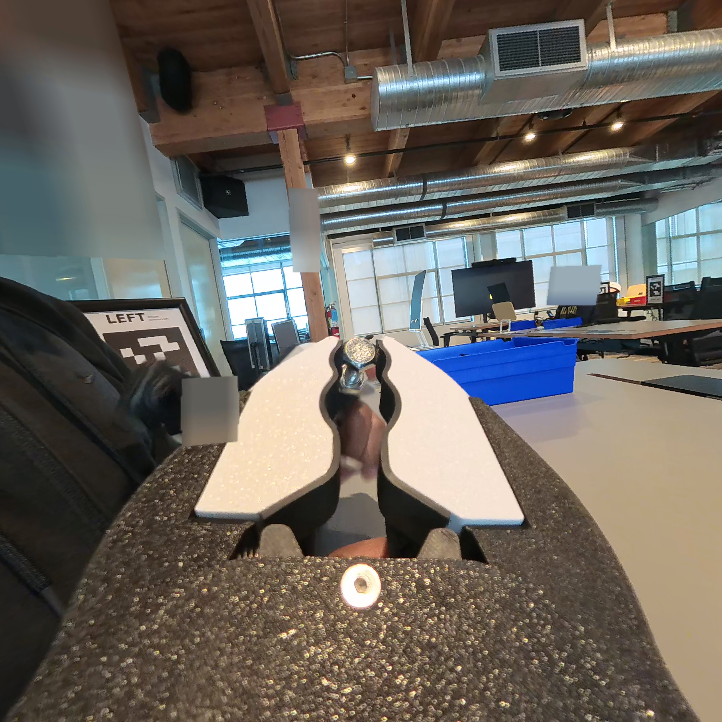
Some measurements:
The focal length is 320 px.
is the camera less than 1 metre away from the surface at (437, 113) No.
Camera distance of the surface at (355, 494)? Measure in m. Roughly 0.34 metres.
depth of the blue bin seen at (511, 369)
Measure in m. Roughly 0.59 metres.
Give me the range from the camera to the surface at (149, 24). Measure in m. Roughly 2.40 metres.
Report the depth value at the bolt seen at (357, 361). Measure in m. Roughly 0.14 metres.
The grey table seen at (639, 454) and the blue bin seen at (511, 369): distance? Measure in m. Roughly 0.25 metres.
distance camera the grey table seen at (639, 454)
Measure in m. Roughly 0.35 metres.
